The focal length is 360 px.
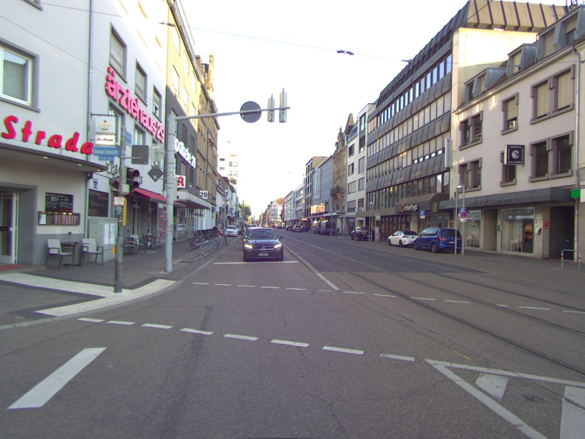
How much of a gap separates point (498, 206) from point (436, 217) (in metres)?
11.5

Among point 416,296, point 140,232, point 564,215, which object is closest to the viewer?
point 416,296

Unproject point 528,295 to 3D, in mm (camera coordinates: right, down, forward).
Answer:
(5650, 1742, 8808)

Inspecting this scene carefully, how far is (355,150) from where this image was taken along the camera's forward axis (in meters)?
60.8

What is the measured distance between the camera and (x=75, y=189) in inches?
487

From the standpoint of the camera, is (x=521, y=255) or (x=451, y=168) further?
(x=451, y=168)

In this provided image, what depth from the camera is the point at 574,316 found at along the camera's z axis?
266 inches

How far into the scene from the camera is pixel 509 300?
8065 mm

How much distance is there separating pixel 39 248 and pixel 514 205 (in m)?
25.8

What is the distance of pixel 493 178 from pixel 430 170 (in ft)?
29.1

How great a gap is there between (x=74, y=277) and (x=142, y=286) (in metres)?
2.39

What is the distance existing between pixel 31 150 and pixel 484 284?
12.7m

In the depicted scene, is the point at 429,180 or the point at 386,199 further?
the point at 386,199

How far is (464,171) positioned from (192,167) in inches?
975

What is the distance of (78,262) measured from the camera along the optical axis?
12.3 metres

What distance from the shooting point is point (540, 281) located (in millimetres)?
11350

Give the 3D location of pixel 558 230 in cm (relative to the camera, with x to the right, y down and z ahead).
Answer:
(1543, 61, 2145)

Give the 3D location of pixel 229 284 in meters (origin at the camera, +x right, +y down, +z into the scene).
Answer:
(-1.72, 1.69, 9.74)

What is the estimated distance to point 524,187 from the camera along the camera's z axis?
75.7 ft

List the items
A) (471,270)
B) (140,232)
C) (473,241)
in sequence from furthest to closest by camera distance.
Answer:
1. (473,241)
2. (140,232)
3. (471,270)

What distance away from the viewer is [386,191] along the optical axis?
46002 mm

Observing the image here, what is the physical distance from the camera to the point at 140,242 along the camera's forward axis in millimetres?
19991

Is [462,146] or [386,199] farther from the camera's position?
[386,199]
